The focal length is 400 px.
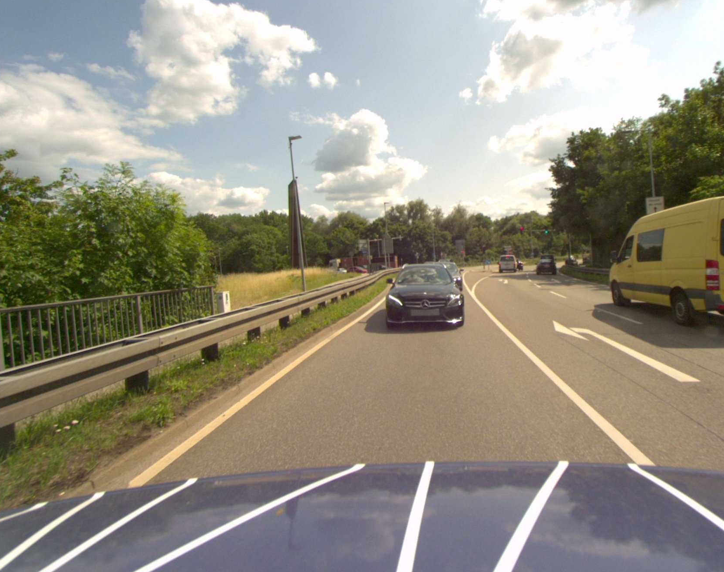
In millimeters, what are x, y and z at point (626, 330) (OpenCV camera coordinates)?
(6087, 1028, 8168)

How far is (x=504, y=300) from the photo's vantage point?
15.2m

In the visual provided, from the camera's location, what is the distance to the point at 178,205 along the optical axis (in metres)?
9.80

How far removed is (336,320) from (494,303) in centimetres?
725

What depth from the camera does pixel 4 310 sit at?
8.29 m

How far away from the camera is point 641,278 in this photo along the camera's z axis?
9053 millimetres

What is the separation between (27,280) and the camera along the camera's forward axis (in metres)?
8.15

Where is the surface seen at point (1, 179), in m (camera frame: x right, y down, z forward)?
(-8.11, -2.53, 10.73)

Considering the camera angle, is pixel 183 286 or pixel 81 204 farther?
pixel 183 286

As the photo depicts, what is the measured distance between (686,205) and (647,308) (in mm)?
16372

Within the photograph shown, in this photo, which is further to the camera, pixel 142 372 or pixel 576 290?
pixel 576 290

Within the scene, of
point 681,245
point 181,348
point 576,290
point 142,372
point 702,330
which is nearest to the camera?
point 142,372

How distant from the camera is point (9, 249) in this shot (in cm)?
841

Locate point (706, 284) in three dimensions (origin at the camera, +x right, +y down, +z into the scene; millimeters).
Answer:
(6529, -3, 6419)

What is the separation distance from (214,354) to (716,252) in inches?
332

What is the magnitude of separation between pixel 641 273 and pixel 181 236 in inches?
452

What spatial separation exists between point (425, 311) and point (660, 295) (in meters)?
5.54

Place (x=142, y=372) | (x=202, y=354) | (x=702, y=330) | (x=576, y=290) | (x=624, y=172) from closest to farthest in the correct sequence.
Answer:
(x=142, y=372) → (x=202, y=354) → (x=702, y=330) → (x=576, y=290) → (x=624, y=172)

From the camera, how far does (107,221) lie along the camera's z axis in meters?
8.73

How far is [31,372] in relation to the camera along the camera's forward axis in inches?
304

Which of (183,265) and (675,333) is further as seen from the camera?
(183,265)

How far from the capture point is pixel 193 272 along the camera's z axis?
34.6 ft

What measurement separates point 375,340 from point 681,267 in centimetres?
666
